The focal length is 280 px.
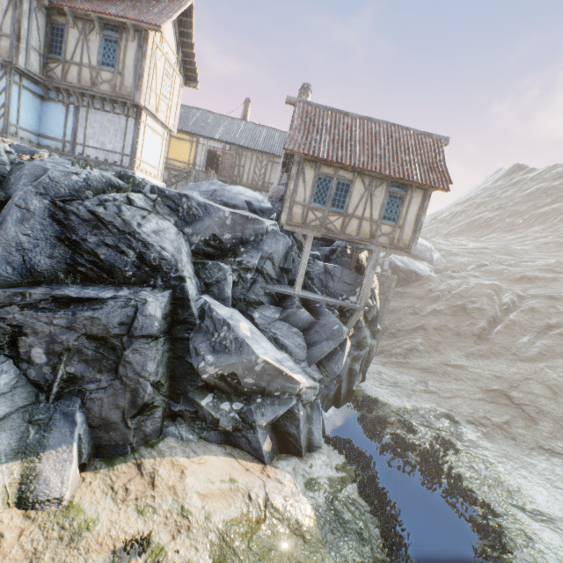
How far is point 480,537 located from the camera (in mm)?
10242

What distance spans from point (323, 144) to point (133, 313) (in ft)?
33.8

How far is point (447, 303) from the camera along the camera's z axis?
32219 millimetres

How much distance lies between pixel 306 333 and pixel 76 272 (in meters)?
9.40

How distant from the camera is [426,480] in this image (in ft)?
41.6

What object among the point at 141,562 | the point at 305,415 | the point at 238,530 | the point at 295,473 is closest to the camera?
the point at 141,562

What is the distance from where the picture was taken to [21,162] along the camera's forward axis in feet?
29.3

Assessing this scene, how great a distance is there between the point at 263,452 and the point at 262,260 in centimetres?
780

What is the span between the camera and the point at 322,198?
41.4 feet

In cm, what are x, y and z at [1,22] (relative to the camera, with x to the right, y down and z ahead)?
(-1161, -1073, 1166)

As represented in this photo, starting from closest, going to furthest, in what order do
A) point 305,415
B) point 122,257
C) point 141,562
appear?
point 141,562 < point 122,257 < point 305,415

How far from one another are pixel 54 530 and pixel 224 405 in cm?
526

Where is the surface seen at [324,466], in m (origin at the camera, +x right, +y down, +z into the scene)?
(1.72, 7.48, 11.37)

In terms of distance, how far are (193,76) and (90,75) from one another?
229 inches

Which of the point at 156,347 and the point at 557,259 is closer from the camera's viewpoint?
the point at 156,347

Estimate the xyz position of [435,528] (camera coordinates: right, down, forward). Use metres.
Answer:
(5.72, 9.15, 10.44)

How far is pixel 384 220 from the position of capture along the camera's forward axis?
508 inches

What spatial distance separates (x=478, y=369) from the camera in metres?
22.7

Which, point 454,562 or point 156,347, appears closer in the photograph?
point 156,347

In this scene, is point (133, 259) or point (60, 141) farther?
point (60, 141)

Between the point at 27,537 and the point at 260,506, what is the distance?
5449 millimetres

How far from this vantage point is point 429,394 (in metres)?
19.9

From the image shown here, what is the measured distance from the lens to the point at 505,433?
1611cm
